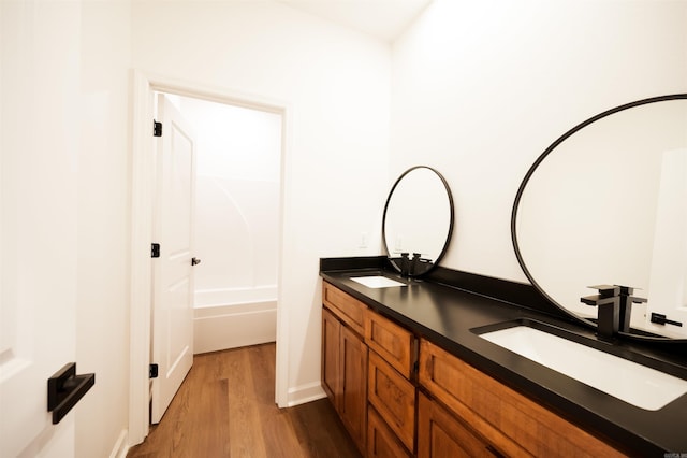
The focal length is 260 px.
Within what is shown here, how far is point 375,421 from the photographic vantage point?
1218 mm

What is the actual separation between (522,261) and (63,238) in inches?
60.1

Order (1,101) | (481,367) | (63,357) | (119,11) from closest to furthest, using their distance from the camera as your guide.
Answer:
1. (1,101)
2. (63,357)
3. (481,367)
4. (119,11)

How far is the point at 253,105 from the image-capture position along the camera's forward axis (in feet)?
5.76

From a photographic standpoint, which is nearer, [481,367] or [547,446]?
[547,446]

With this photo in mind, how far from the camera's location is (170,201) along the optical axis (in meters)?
1.72

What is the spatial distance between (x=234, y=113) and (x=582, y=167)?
10.8ft

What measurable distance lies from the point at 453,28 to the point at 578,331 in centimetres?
174

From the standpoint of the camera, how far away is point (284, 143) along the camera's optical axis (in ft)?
5.93

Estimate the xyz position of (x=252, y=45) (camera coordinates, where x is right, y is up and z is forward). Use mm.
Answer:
(-599, 1209, 1729)

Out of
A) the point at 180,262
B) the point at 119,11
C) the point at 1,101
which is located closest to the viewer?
the point at 1,101

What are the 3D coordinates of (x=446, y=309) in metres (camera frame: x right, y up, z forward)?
(0.45, -0.35, 1.14)

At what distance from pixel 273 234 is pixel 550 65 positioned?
9.64ft

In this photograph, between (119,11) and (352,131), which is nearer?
(119,11)

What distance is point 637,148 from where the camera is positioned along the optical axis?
892 mm

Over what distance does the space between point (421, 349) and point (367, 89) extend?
6.30 feet

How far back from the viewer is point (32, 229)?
44 centimetres

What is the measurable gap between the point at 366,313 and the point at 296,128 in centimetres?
133

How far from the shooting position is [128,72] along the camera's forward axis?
1440mm

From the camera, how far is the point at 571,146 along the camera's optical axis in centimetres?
106

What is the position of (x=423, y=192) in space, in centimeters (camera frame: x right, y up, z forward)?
(55, 25, 181)

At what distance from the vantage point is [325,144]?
6.35ft
